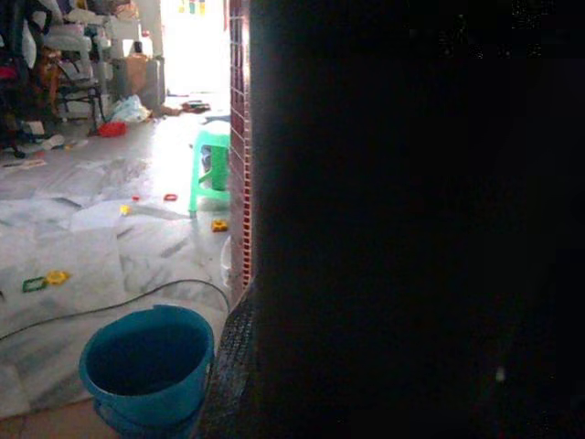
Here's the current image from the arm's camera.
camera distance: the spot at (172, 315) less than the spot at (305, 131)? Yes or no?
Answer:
no
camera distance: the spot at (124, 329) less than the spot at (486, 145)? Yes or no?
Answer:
no
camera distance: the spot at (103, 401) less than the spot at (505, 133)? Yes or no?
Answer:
no
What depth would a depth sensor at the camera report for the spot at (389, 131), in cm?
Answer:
5.1 cm
